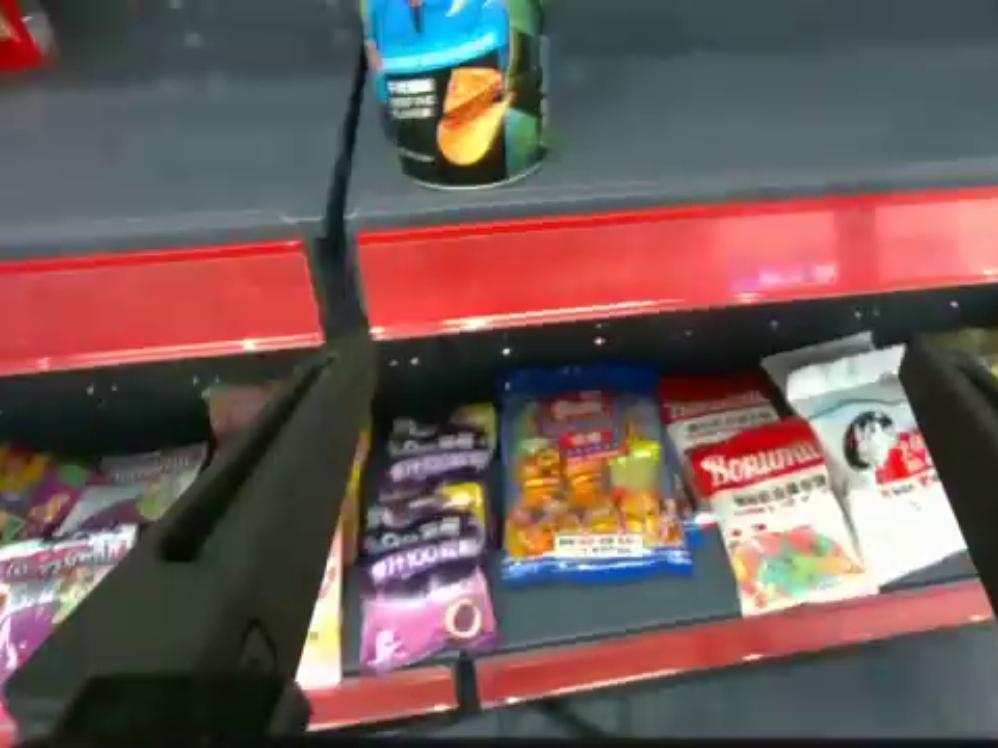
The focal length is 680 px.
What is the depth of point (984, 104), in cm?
32.2
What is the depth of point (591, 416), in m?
0.659
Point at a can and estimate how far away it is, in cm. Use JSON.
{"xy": [456, 50], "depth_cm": 22.7}
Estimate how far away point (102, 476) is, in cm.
64.8
